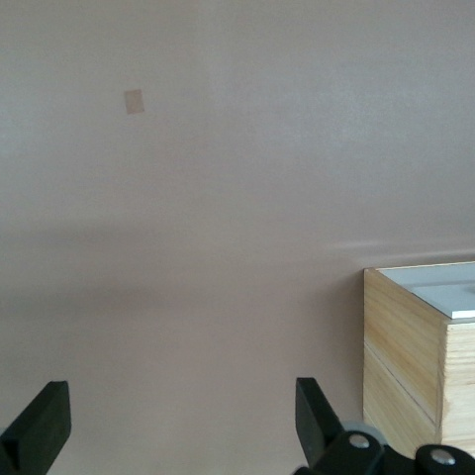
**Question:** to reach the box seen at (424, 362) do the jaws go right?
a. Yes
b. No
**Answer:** a. Yes

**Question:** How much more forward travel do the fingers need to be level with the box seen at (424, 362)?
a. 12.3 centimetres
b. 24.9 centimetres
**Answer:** b. 24.9 centimetres

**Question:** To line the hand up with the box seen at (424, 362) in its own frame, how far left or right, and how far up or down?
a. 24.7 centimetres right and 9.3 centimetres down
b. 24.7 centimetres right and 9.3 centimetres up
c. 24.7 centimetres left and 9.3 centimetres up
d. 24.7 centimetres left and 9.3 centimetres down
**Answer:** a. 24.7 centimetres right and 9.3 centimetres down

